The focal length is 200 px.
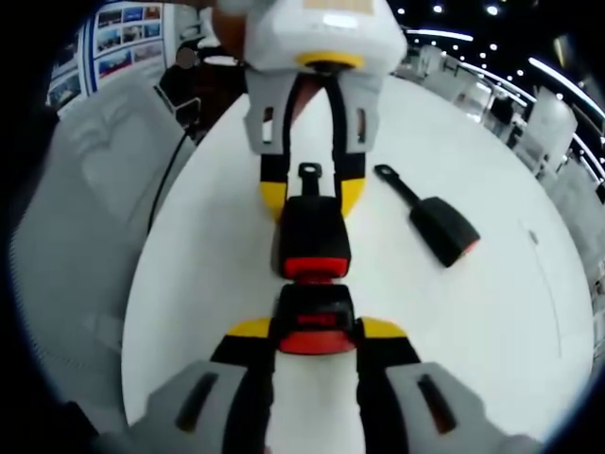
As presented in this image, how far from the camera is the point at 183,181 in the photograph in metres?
0.222

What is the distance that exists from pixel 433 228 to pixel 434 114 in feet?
1.973

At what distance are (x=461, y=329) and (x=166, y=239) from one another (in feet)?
0.975

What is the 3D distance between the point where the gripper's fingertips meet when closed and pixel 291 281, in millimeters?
39

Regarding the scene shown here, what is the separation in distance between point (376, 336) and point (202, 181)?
0.245 m

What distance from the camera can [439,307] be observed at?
0.138 metres

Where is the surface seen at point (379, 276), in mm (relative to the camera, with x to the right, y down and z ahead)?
(59, 37, 156)

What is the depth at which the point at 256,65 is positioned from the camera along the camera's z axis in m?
0.086

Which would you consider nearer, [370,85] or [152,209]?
[370,85]

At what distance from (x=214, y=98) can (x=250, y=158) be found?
63.54 inches

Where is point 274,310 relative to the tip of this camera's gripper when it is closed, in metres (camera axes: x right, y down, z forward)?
(-0.029, -0.004, 0.012)

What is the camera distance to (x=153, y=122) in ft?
0.606

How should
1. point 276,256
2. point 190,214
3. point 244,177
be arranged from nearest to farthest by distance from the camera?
point 276,256
point 190,214
point 244,177

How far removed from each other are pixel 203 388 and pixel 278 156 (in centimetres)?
14.1

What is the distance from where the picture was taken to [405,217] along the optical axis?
198mm

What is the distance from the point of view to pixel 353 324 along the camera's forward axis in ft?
0.362

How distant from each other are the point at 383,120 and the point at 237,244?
1.304 feet

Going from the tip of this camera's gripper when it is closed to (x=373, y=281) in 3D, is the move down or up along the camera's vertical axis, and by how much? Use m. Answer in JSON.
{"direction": "up", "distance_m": 0.021}

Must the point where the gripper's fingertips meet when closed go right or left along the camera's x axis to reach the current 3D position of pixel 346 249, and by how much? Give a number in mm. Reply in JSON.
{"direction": "right", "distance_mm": 22}

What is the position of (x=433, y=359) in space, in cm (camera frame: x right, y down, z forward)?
(9.9, 10.2, 11.1)

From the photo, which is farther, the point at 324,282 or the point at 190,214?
the point at 190,214

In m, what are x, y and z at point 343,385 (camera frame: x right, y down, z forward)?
(0.024, 0.105, 0.105)

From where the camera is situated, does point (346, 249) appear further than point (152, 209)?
No

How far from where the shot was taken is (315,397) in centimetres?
9.9

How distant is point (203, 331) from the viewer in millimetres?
122

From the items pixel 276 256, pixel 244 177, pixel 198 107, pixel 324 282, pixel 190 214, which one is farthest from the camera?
pixel 198 107

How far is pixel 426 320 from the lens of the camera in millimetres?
132
